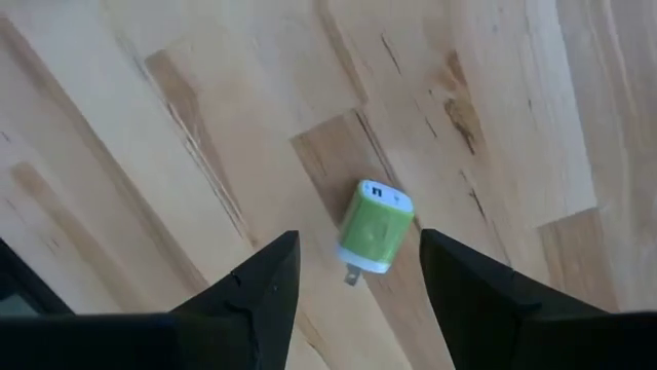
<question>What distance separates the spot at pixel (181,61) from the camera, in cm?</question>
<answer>15.4 centimeters</answer>
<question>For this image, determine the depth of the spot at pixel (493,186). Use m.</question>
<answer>0.172 meters</answer>
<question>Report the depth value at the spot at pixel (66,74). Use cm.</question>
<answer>15.8 centimeters</answer>
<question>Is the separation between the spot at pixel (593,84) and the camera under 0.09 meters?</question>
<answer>No</answer>
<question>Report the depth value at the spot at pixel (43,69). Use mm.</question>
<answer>157 millimeters</answer>
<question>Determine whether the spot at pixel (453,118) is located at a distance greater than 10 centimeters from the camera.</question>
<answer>Yes</answer>
